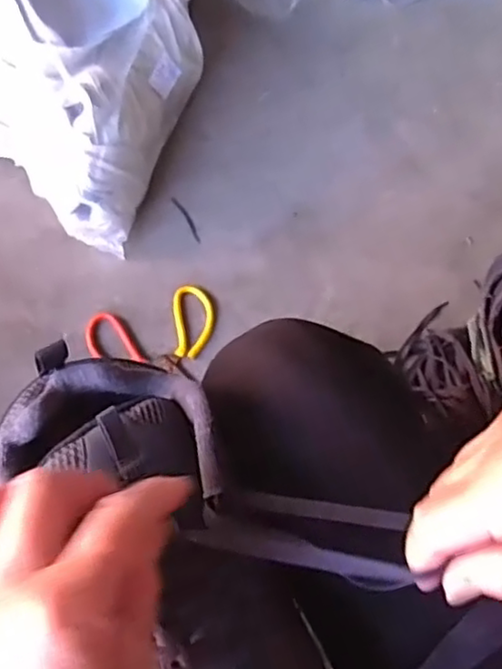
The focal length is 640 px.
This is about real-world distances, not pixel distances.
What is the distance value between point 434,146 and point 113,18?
0.532 metres

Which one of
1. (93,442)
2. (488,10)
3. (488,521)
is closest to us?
(488,521)

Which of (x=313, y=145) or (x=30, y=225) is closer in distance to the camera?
(x=30, y=225)

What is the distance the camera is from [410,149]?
100.0cm

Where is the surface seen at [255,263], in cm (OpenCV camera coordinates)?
(0.6, -10.1, 89.1)

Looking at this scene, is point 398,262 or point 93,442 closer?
point 93,442

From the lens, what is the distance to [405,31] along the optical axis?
3.551ft

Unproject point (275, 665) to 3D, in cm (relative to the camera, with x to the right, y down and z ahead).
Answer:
(1.1, 15.3, 31.6)

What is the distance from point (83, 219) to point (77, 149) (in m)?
0.091

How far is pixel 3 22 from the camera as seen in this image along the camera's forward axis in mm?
758

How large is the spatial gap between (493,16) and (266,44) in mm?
442

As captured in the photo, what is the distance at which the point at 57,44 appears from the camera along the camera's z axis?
2.467ft

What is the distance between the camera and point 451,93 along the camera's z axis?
1.044 m

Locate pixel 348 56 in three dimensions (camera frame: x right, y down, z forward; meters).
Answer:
(0.167, -0.476, 1.049)

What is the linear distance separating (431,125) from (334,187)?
209 mm

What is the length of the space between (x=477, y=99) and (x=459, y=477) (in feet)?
3.121

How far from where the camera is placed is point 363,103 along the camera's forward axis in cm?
101.4

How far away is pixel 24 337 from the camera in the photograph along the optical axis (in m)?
0.834

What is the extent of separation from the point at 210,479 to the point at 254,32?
3.053 feet

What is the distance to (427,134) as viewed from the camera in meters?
1.010

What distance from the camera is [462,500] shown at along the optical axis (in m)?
0.258

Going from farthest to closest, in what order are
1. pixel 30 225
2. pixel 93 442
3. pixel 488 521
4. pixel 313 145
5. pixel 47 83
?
pixel 313 145, pixel 30 225, pixel 47 83, pixel 93 442, pixel 488 521

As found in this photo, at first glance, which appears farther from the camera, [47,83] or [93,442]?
[47,83]
